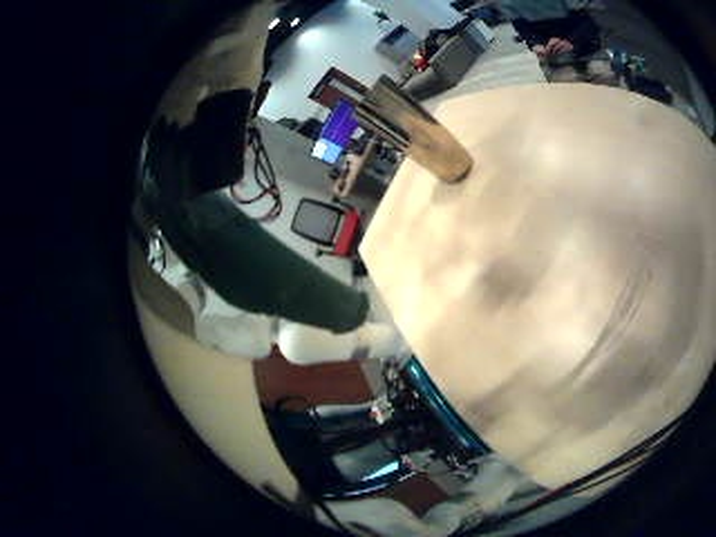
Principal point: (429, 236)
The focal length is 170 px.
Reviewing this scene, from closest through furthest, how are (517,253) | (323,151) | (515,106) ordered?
(517,253)
(515,106)
(323,151)

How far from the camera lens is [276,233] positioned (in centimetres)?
153.7

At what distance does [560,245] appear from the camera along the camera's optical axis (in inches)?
8.46

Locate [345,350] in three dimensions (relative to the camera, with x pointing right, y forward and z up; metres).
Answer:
(-0.182, 0.296, -0.247)

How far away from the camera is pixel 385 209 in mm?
636

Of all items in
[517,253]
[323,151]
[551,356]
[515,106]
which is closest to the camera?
[551,356]

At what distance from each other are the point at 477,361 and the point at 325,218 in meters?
1.96

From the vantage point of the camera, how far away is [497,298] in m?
0.26

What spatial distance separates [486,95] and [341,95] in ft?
11.60

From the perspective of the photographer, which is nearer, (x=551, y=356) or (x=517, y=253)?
(x=551, y=356)

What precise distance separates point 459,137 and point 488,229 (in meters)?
0.32

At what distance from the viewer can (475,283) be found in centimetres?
29.9

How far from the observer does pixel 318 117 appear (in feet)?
8.00

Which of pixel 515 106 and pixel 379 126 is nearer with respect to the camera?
pixel 379 126

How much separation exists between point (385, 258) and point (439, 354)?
1.091 ft

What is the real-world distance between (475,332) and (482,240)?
0.17m

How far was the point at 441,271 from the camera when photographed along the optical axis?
36.1cm

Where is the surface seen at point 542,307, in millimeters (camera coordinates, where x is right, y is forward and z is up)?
(166, 207, -105)

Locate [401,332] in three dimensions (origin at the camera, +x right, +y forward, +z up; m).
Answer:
(-0.072, 0.388, -0.244)

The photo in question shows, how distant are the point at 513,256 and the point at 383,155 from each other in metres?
2.22

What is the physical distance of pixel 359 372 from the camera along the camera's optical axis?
1.34m

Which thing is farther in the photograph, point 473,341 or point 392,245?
point 392,245

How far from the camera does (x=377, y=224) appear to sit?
25.58 inches
